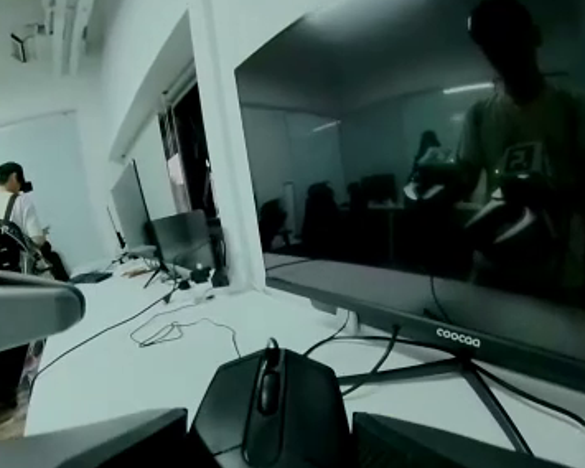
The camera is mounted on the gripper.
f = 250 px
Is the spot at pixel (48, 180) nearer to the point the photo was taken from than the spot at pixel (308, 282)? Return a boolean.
false
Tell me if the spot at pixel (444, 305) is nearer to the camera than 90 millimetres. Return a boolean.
false
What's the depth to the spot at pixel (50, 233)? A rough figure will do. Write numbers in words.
one thousand eight hundred seventy-six millimetres
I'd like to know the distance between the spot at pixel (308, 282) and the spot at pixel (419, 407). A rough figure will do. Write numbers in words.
two hundred twenty millimetres
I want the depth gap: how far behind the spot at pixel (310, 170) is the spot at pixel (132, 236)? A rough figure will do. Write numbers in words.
seven hundred seventy-three millimetres
